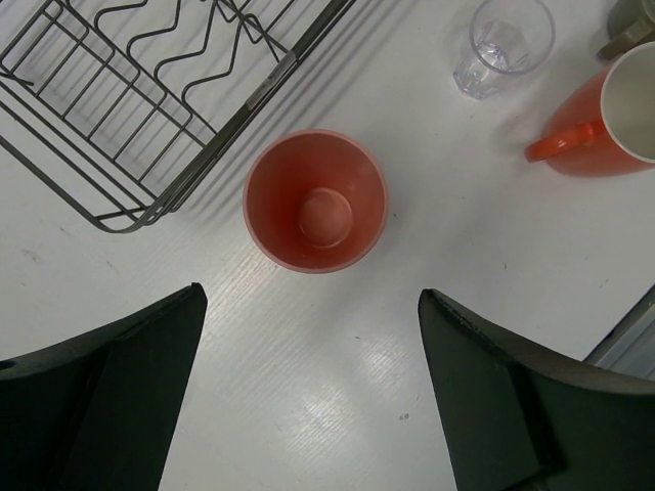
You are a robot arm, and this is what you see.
(1) Can you estimate how far the point at (63, 262) is from the grey-olive mug @ (637, 26)? Round it.
Solution: 21 inches
(2) How far off is the point at (63, 262) from whoever took this picture? Round it.
Solution: 15 inches
(3) Could you estimate how far the grey-olive mug @ (637, 26) is from the camera? Round it.
Solution: 13 inches
(4) How far from the camera would you say the point at (222, 116) is? Round it.
Solution: 14 inches
(5) Report the depth value at the point at (447, 239). Round it.
Solution: 14 inches
(6) If you stretched a string from the point at (580, 132) straight to the point at (445, 336), how long would it be? Round it.
Solution: 9 inches
